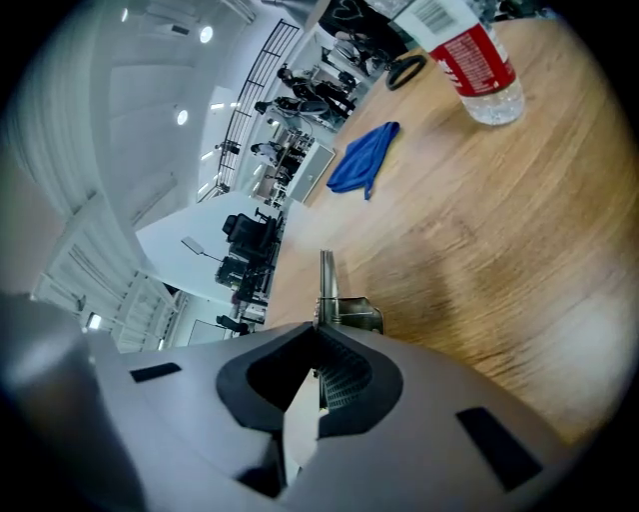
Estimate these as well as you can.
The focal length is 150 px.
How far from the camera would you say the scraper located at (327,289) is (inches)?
4.5 in

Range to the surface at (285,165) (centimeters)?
285.8 cm

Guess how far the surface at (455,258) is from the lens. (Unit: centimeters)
9.1 cm

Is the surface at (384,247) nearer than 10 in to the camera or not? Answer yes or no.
Yes

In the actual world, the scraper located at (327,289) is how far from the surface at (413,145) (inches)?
8.8 in

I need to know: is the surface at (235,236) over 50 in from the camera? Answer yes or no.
Yes

